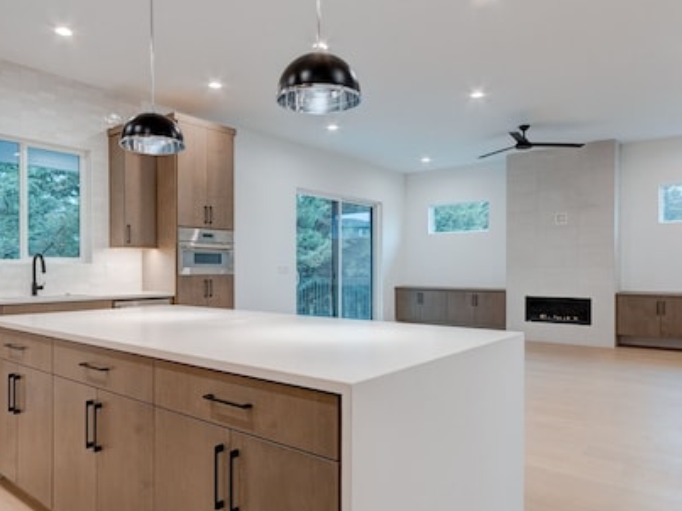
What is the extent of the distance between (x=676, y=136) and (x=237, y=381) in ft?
26.0

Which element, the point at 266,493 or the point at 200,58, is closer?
the point at 266,493

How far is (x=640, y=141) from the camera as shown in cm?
767

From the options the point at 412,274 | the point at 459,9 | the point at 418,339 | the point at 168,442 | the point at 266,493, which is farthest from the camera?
the point at 412,274

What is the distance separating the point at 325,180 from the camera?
318 inches

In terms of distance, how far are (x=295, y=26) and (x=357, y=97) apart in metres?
2.02

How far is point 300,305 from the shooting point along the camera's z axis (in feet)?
25.0

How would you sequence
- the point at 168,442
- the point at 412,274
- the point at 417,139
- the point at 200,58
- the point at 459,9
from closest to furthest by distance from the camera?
the point at 168,442 < the point at 459,9 < the point at 200,58 < the point at 417,139 < the point at 412,274

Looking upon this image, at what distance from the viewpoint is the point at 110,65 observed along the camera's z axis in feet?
15.2

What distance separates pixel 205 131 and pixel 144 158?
702 mm

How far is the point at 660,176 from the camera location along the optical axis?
7.52 m

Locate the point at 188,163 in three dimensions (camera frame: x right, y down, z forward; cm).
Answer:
(-157, -94, 536)

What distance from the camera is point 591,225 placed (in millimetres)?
7719

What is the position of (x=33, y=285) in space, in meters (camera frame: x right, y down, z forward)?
(-2.76, 0.27, 4.61)

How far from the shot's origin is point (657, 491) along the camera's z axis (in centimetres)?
268

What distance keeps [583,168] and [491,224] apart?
5.93ft

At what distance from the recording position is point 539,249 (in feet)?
26.9

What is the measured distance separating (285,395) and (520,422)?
1187 mm

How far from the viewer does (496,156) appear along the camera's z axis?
8.76 meters

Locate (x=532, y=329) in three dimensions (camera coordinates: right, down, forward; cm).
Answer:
(301, 117, 826)

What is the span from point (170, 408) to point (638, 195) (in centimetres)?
788

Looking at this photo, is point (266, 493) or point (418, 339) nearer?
point (266, 493)

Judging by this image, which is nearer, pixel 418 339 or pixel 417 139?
pixel 418 339
